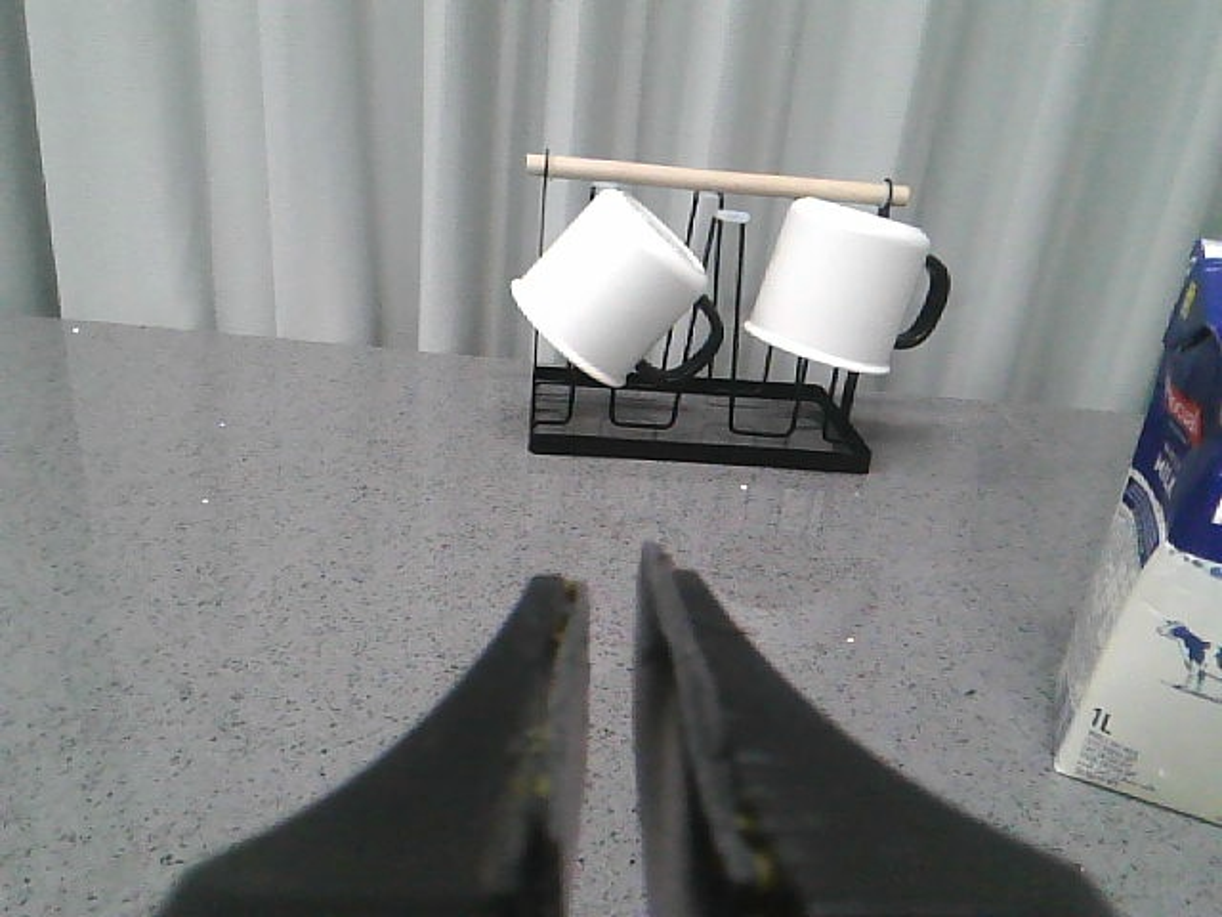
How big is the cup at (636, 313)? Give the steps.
Physical span: about 12.4 cm
Endpoints: (560, 237), (695, 372)
Span in the image = sqrt((695 - 560)^2 + (372 - 237)^2) = 191 px
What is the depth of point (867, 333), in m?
0.557
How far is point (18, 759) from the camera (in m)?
0.335
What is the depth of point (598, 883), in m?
0.310
